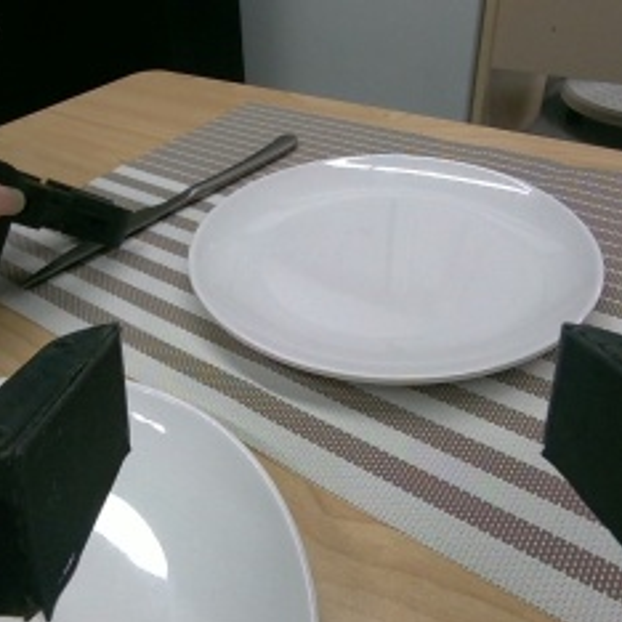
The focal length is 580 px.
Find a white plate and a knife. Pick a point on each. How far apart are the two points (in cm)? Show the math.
White plate: pixel (397, 269), depth: about 29.8 cm
Knife: pixel (283, 144), depth: about 42.4 cm
Offset in the image plane: about 11.9 cm
Depth offset = 42.4 - 29.8 = 12.6 cm
Distance = sqrt(offset in the image plane^2 + depth offset^2) = sqrt(11.9^2 + 12.6^2) = 17.3 cm
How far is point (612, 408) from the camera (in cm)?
8.2
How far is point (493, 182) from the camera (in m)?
0.34
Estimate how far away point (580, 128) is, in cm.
179.9
